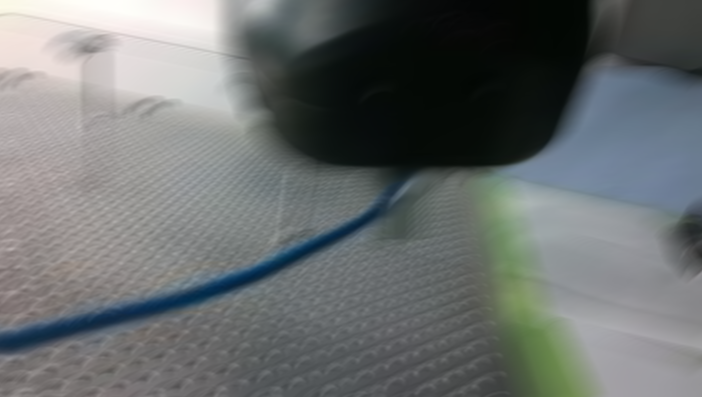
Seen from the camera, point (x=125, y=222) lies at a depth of 18 inches.
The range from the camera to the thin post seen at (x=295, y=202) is 18 inches.
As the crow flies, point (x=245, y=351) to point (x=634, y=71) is 47 inches.
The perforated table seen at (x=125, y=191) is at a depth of 20 inches.
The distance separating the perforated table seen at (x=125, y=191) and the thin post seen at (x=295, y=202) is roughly 7 inches.
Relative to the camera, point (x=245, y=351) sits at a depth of 13 inches.
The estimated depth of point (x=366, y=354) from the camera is 13 inches.
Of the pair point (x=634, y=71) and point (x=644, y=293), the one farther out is point (x=634, y=71).
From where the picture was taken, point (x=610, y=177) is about 38 inches away.
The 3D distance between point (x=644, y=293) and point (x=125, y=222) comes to 21 inches.
